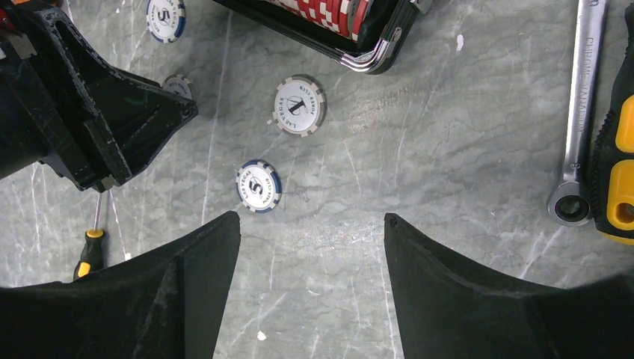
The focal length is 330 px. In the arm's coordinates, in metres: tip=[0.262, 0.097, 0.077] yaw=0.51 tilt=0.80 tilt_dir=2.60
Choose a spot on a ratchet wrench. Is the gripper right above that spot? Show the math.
Ratchet wrench: at (569, 203)
Going straight down, the gripper lands at: (363, 188)
Error right in the image ≈ 0.108 m
Error up in the image ≈ 0.003 m
Image right, in the arm's axes = (cos(yaw), sin(yaw)) = (cos(0.51), sin(0.51)) = (0.873, 0.488)
Image up, in the arm's axes = (-sin(yaw), cos(yaw)) = (-0.488, 0.873)
Move = error right × image right + error up × image up = 0.108 × (0.873, 0.488) + 0.003 × (-0.488, 0.873) = (0.093, 0.055) m
Target = tip + move = (0.262, 0.097) + (0.093, 0.055) = (0.355, 0.152) m
Distance to move = √(0.093² + 0.055²) = 0.108 m
Lined up (within 0.02 m)? 0.108 ≥ 0.02, so no
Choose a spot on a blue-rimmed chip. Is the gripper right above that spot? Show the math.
Blue-rimmed chip: at (258, 182)
Going straight down, the gripper lands at: (363, 188)
Error right in the image ≈ -0.082 m
Error up in the image ≈ -0.003 m
Image right, in the arm's axes = (cos(yaw), sin(yaw)) = (cos(0.51), sin(0.51)) = (0.873, 0.488)
Image up, in the arm's axes = (-sin(yaw), cos(yaw)) = (-0.488, 0.873)
Move = error right × image right + error up × image up = -0.082 × (0.873, 0.488) + (-0.003) × (-0.488, 0.873) = (-0.070, -0.043) m
Target = tip + move = (0.262, 0.097) + (-0.070, -0.043) = (0.192, 0.054) m
Distance to move = √((-0.070)² + (-0.043)²) = 0.082 m
Lined up (within 0.02 m)? 0.082 ≥ 0.02, so no
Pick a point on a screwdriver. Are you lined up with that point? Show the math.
Screwdriver: at (91, 258)
Going straight down, the gripper lands at: (363, 188)
Error right in the image ≈ -0.303 m
Error up in the image ≈ -0.105 m
Image right, in the arm's axes = (cos(yaw), sin(yaw)) = (cos(0.51), sin(0.51)) = (0.873, 0.488)
Image up, in the arm's axes = (-sin(yaw), cos(yaw)) = (-0.488, 0.873)
Move = error right × image right + error up × image up = -0.303 × (0.873, 0.488) + (-0.105) × (-0.488, 0.873) = (-0.213, -0.240) m
Target = tip + move = (0.262, 0.097) + (-0.213, -0.240) = (0.049, -0.143) m
Distance to move = √((-0.213)² + (-0.240)²) = 0.321 m
Lined up (within 0.02 m)? 0.321 ≥ 0.02, so no
